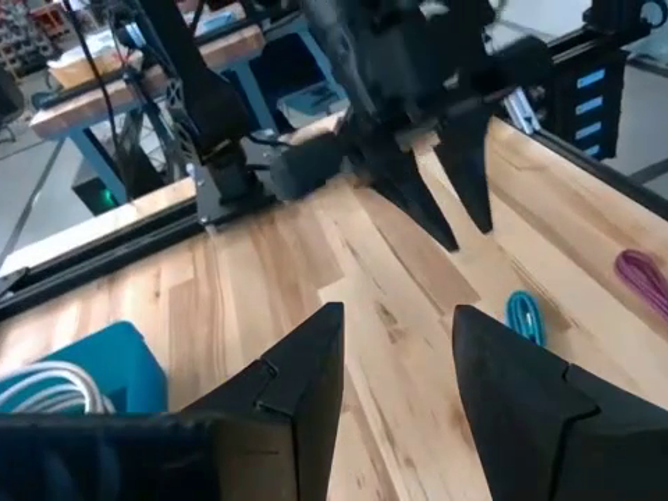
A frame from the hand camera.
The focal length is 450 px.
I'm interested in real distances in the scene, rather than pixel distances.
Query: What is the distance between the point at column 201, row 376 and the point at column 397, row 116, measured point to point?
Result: 12.2 in
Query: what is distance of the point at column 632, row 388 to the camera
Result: 11.6 in
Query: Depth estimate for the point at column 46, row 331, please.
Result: 22.7 in
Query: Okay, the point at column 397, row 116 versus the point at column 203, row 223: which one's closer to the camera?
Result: the point at column 397, row 116
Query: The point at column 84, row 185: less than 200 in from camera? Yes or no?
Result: yes
